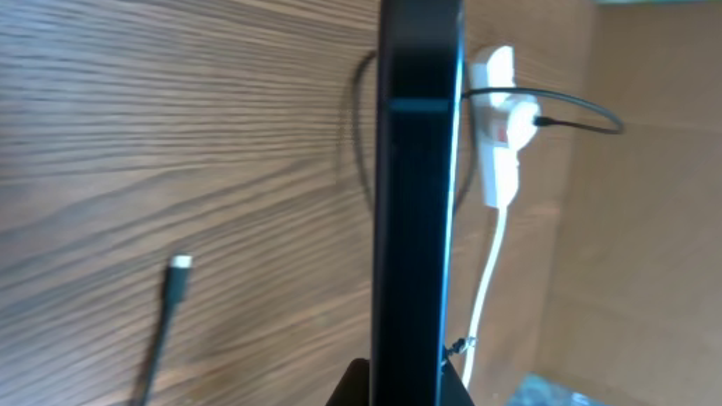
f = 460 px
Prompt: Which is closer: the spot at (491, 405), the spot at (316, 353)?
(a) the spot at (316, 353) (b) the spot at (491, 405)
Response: (a) the spot at (316, 353)

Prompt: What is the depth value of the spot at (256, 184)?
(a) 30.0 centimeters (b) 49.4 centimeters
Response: (a) 30.0 centimeters

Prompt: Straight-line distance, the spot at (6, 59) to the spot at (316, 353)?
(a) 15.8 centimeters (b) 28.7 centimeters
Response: (b) 28.7 centimeters

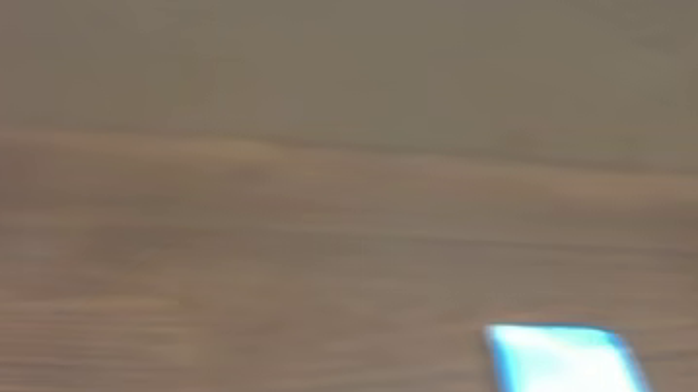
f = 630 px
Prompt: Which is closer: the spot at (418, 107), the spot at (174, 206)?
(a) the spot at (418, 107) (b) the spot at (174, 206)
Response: (b) the spot at (174, 206)

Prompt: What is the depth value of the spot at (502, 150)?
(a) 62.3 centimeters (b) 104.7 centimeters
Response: (a) 62.3 centimeters

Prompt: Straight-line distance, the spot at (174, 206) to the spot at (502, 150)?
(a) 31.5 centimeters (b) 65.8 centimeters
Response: (a) 31.5 centimeters

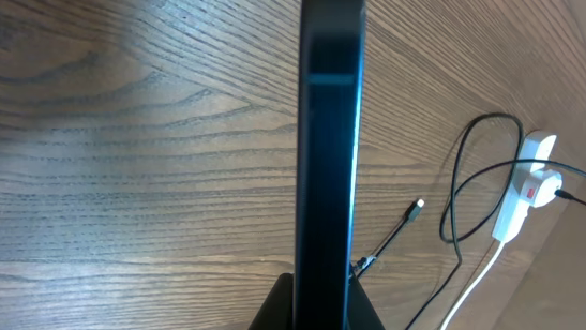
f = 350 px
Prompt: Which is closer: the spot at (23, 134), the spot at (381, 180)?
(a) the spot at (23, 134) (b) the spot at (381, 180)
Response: (a) the spot at (23, 134)

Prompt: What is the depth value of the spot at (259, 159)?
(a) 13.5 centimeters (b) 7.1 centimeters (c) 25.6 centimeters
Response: (c) 25.6 centimeters

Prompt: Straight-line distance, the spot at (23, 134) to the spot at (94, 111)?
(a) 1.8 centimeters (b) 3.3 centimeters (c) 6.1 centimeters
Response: (b) 3.3 centimeters

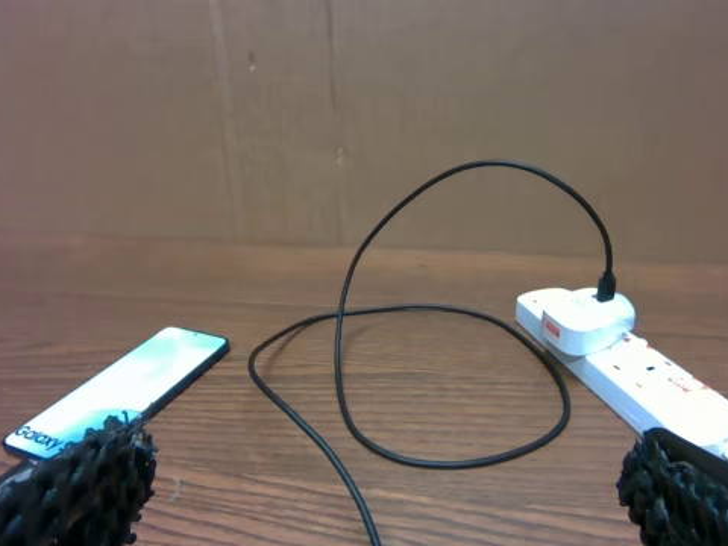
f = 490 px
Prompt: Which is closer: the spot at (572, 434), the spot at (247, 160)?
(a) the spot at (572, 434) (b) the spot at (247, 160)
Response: (a) the spot at (572, 434)

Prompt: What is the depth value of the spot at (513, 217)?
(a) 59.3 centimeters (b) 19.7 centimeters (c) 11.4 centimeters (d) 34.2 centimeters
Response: (a) 59.3 centimeters

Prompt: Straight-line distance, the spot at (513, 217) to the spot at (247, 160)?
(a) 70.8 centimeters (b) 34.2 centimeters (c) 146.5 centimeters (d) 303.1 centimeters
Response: (b) 34.2 centimeters

